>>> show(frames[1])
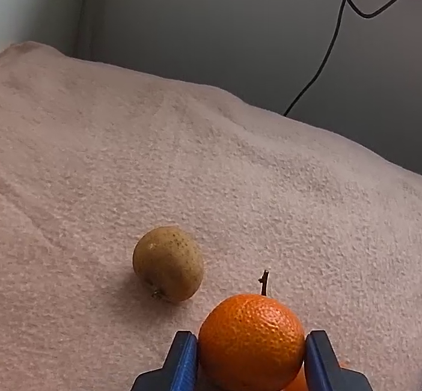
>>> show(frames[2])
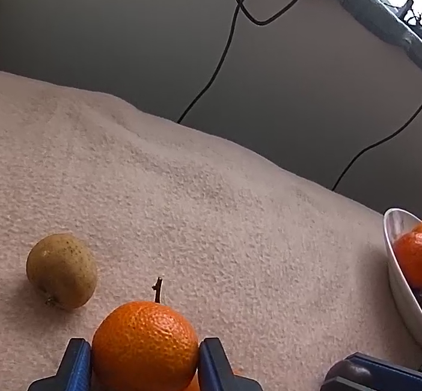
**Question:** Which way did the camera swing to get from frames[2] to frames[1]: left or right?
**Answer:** left

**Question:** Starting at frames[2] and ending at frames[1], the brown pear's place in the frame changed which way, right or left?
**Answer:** right

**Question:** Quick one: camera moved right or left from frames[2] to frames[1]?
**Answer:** left

